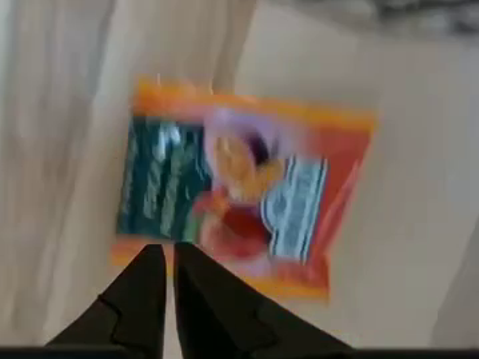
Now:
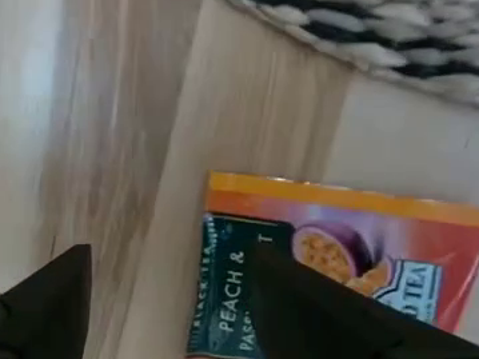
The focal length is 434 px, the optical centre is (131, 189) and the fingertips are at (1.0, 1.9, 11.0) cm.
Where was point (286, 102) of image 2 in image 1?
[202, 21]
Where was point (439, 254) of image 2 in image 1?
[326, 151]
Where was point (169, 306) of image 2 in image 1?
[104, 197]
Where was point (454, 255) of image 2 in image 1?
[339, 153]
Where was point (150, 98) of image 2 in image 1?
[88, 14]
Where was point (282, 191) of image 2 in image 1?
[198, 98]
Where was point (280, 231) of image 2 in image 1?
[195, 131]
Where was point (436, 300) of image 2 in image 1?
[323, 193]
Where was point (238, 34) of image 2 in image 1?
out of view
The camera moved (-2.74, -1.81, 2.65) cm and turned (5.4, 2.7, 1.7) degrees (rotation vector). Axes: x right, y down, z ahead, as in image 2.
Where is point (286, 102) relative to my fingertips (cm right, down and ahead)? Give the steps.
Same point in image 1: (202, 21)
Lens distortion: small
Without the rotation = (202, 21) rotated by (-5.4, -2.7, -1.7) degrees = (175, 66)
Parallax in x = 175 - 286 = -111 px
Pixels from centre = 175 - 131 = 44 px
Depth = (focal length × move right - pixels from centre × move ahead) / parallax = (434 × (-2.74) - 44 × 2.65) / (-111) = (-1189.16 - 116.6) / (-111) = -1305.76 / (-111) = 11.8 cm
Right of the camera = (x - centre x) × depth / focal length = (286 - 131) × 11.8 / 434 = 4.2 cm
Down from the camera = (y - centre y) × depth / focal length = (102 - 189) × 11.8 / 434 = -2.4 cm
Offset = (right, down, depth) - fingertips = (4.2, -2.4, 11.8) - (1.0, 1.9, 11.0) = (3.2, -4.3, 0.8) cm
Between the fingers? no
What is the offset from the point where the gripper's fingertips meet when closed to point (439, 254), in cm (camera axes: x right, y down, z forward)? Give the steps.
Same point in image 1: (326, 151)
Lens distortion: small
Without the rotation = (326, 151) rotated by (-5.4, -2.7, -1.7) degrees = (301, 187)
Parallax in x = 301 - 439 = -138 px
Pixels from centre = 301 - 131 = 170 px
Depth = (focal length × move right - pixels from centre × move ahead) / parallax = (434 × (-2.74) - 170 × 2.65) / (-138) = (-1189.16 - 450.5) / (-138) = -1639.66 / (-138) = 11.9 cm
Right of the camera ≈ 8.6 cm
Down from the camera ≈ 1.8 cm
Offset = (right, down, depth) - fingertips = (8.6, 1.8, 11.9) - (1.0, 1.9, 11.0) = (7.6, -0.1, 0.9) cm
Between the fingers? no
